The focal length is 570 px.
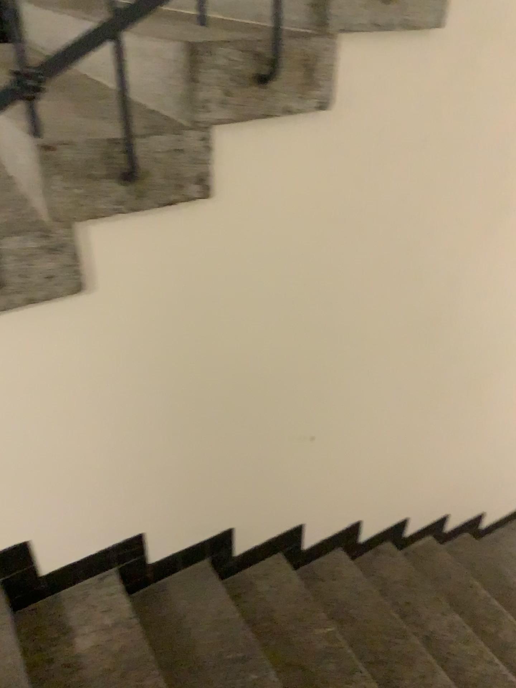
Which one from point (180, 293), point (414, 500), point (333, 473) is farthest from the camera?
point (414, 500)

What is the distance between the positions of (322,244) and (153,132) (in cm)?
55

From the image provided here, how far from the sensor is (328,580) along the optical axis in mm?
2201

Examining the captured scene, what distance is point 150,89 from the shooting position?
1.18 metres

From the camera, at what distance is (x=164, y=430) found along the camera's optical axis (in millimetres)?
1546

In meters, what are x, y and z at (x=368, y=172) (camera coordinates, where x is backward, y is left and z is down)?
(-1.46, -0.28, -0.42)

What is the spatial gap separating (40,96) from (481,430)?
2.17 metres

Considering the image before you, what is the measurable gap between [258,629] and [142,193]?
1.45m

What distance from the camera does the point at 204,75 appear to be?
3.71 feet

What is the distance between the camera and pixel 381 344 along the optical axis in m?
1.85

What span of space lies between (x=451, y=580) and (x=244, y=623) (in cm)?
121

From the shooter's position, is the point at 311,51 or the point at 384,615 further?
the point at 384,615

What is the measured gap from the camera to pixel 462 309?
6.53 feet

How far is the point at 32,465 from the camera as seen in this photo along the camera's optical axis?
138cm

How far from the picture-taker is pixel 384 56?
1.33 meters

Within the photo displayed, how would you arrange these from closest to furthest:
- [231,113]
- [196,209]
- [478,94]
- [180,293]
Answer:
[231,113]
[196,209]
[180,293]
[478,94]

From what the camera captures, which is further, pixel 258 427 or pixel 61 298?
pixel 258 427

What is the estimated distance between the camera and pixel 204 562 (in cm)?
192

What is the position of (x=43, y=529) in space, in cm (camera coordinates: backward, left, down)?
(-150, 56, 51)

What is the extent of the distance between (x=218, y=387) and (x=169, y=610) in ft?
2.44

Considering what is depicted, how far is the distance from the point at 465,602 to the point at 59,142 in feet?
8.04

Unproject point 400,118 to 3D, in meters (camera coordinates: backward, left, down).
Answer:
(-1.42, -0.36, -0.54)

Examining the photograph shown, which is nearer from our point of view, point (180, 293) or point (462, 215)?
point (180, 293)
